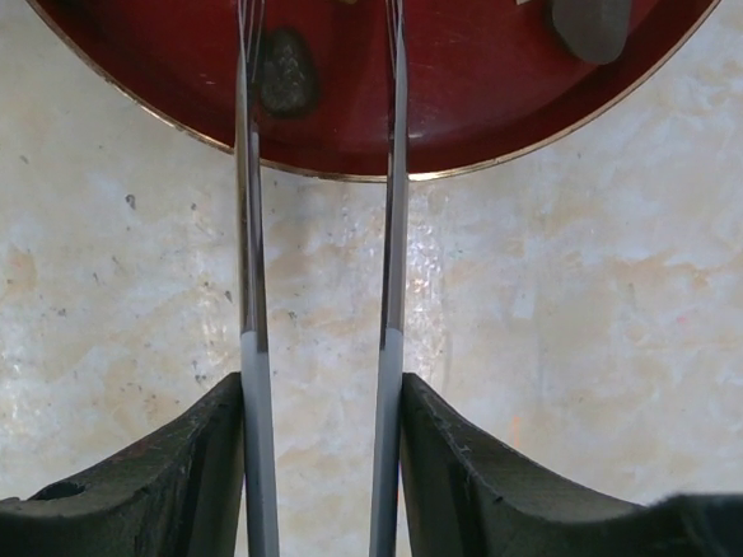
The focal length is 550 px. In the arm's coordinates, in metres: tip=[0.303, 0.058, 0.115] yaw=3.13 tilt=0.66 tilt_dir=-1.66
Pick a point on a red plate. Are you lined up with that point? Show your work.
Red plate: at (505, 94)
Where the gripper would land, going straight down: (314, 308)
Error right in the image ≈ 0.078 m
Error up in the image ≈ 0.091 m
Image right, in the arm's axes = (cos(yaw), sin(yaw)) = (cos(3.13), sin(3.13)) = (-1.000, 0.012)
Image up, in the arm's axes = (-sin(yaw), cos(yaw)) = (-0.012, -1.000)
Move = error right × image right + error up × image up = 0.078 × (-1.000, 0.012) + 0.091 × (-0.012, -1.000) = (-0.079, -0.090) m
Goal = tip + move = (0.303, 0.058) + (-0.079, -0.090) = (0.224, -0.032) m
Distance to move = √((-0.079)² + (-0.090)²) = 0.120 m
Lined up (within 0.02 m)? 0.120 ≥ 0.02, so no
